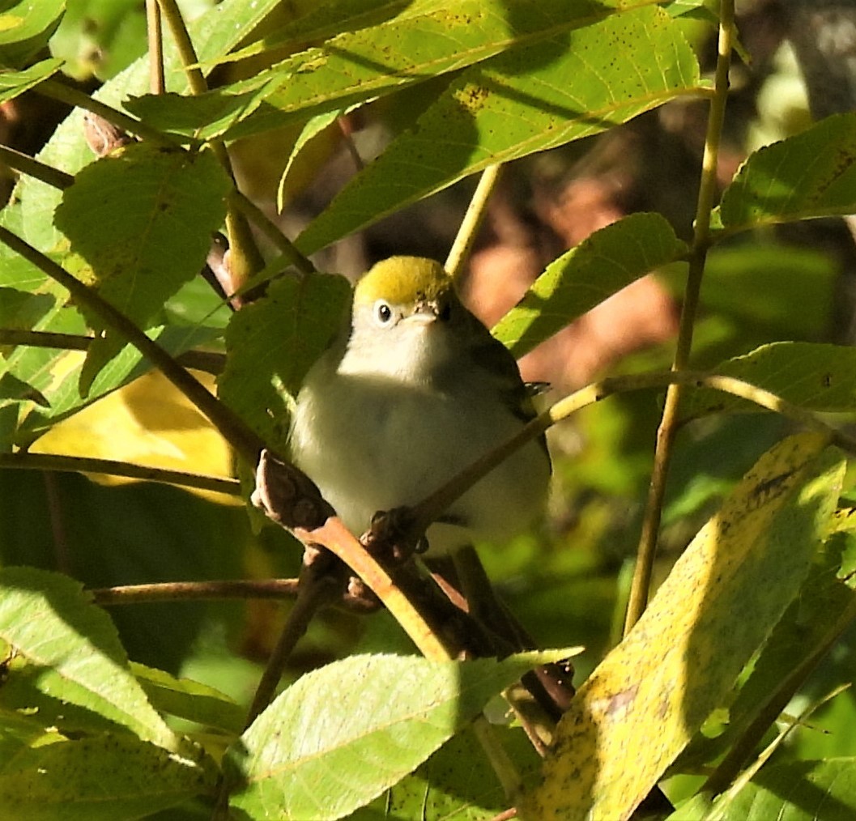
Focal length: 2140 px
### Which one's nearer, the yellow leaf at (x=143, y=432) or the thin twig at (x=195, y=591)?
The thin twig is closer to the camera.

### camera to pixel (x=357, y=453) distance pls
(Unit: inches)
Close to 17.6 in.

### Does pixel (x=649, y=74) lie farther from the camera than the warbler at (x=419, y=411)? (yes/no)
no

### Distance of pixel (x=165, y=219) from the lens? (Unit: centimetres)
Estimated at 33.2 cm.

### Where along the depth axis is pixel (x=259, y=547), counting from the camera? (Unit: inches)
19.0 in.

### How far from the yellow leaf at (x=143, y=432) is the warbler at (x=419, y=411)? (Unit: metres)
Roughly 0.061 m in a straight line.

